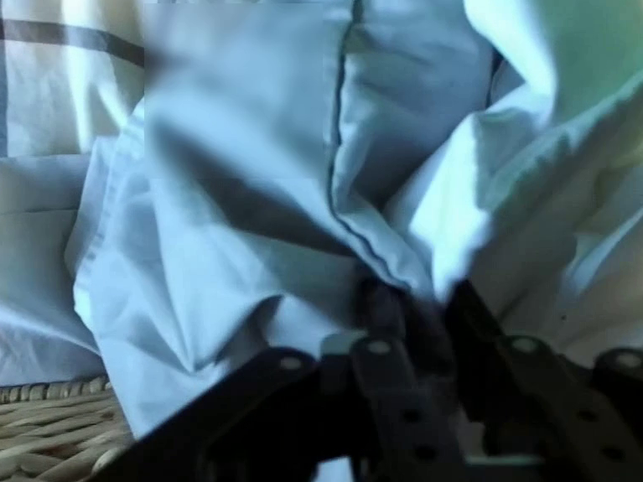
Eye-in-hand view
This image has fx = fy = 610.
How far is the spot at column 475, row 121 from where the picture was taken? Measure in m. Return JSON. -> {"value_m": 0.167}
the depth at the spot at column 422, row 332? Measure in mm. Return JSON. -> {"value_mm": 155}
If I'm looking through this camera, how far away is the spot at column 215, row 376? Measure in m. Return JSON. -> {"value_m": 0.183}
